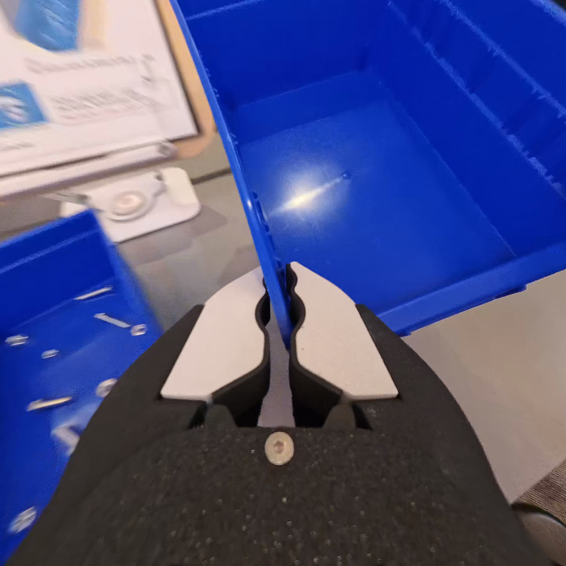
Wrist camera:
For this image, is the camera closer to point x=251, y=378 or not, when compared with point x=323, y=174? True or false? true
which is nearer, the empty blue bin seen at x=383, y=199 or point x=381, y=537 point x=381, y=537
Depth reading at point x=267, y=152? 9.7 in
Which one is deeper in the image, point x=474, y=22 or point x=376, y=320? point x=474, y=22
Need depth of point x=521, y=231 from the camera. 7.2 in
